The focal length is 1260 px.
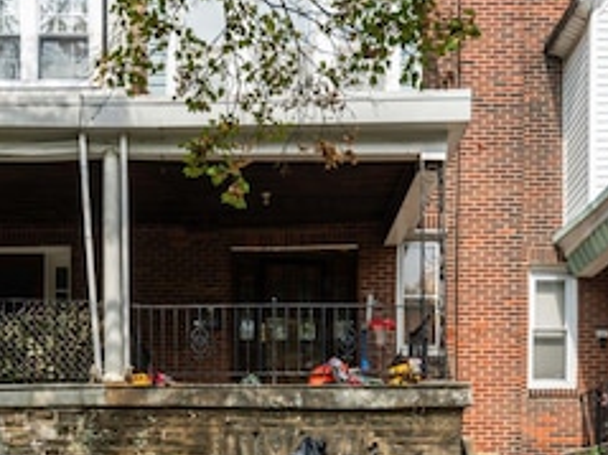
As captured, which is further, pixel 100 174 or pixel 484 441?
pixel 484 441

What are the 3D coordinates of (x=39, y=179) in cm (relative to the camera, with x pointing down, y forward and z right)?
(-56, 1460, -308)

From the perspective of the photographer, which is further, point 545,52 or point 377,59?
point 545,52

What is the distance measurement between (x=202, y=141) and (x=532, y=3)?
9.77 metres

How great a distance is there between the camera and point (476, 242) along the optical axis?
58.1 ft

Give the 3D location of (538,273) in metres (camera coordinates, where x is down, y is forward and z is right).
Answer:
(0.65, 17.81, 3.29)

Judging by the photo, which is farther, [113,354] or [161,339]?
[161,339]

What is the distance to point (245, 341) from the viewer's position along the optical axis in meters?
17.4

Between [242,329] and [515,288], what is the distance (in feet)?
13.0

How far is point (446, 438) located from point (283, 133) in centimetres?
357

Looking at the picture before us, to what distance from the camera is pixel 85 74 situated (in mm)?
16565

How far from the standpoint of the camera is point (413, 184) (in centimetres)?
1431

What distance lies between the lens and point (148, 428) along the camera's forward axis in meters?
12.5

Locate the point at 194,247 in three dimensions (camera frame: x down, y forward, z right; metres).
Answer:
(0.29, 17.71, -1.54)

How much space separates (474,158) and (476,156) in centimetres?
6

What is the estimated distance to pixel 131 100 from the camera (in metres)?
13.0

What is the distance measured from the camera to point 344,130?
12303 mm

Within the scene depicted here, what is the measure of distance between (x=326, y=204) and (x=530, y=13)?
461 centimetres

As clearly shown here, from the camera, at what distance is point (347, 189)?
1509cm

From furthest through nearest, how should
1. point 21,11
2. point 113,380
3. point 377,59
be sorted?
1. point 21,11
2. point 113,380
3. point 377,59

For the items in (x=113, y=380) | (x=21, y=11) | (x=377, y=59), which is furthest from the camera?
(x=21, y=11)

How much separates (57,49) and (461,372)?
704 centimetres

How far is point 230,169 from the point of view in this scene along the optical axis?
965 cm
